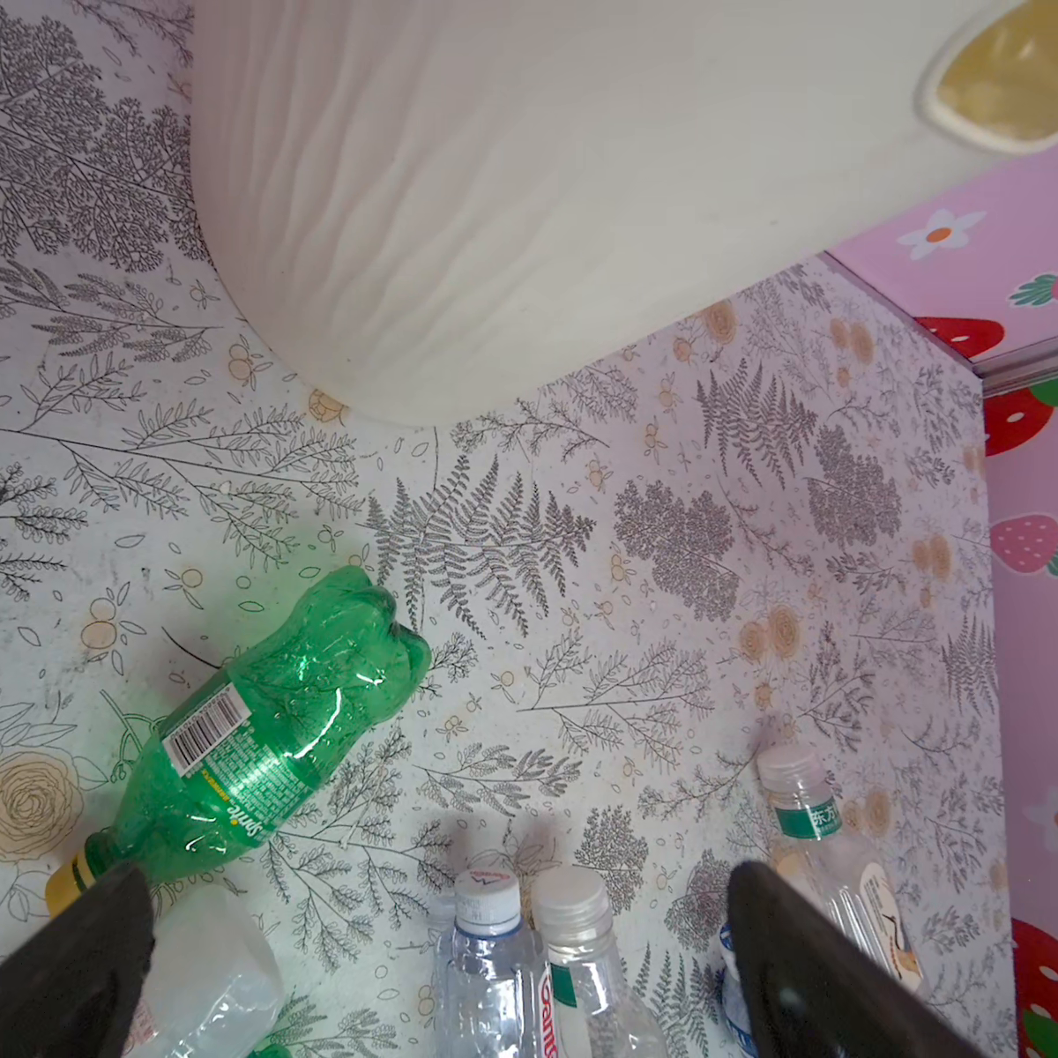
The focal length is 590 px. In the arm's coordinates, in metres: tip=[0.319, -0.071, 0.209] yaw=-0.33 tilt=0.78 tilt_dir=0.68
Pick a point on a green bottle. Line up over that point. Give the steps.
Green bottle: at (260, 736)
Going straight down, the gripper lands at: (260, 769)
Gap right in the picture ≈ -0.001 m
Gap up in the picture ≈ 0.011 m
Picture right, in the arm's axes = (cos(yaw), sin(yaw)) = (cos(-0.33), sin(-0.33)) = (0.946, -0.324)
Picture up, in the arm's axes = (-sin(yaw), cos(yaw)) = (0.324, 0.946)
Move = gap right × picture right + gap up × picture up = -0.001 × (0.946, -0.324) + 0.011 × (0.324, 0.946) = (0.003, 0.011) m
Goal = tip + move = (0.319, -0.071) + (0.003, 0.011) = (0.322, -0.060) m
Distance to move = √(0.003² + 0.011²) = 0.011 m
Lined up before moving (within 0.02 m)? 0.011 < 0.02, so yes
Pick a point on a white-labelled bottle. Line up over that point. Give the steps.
White-labelled bottle: at (830, 865)
Going straight down, the gripper lands at: (260, 769)
Gap right in the picture ≈ 0.381 m
Gap up in the picture ≈ -0.090 m
Picture right, in the arm's axes = (cos(yaw), sin(yaw)) = (cos(-0.33), sin(-0.33)) = (0.946, -0.324)
Picture up, in the arm's axes = (-sin(yaw), cos(yaw)) = (0.324, 0.946)
Move = gap right × picture right + gap up × picture up = 0.381 × (0.946, -0.324) + (-0.090) × (0.324, 0.946) = (0.331, -0.209) m
Goal = tip + move = (0.319, -0.071) + (0.331, -0.209) = (0.650, -0.280) m
Distance to move = √(0.331² + (-0.209)²) = 0.391 m
Lined up before moving (within 0.02 m)? 0.391 ≥ 0.02, so no
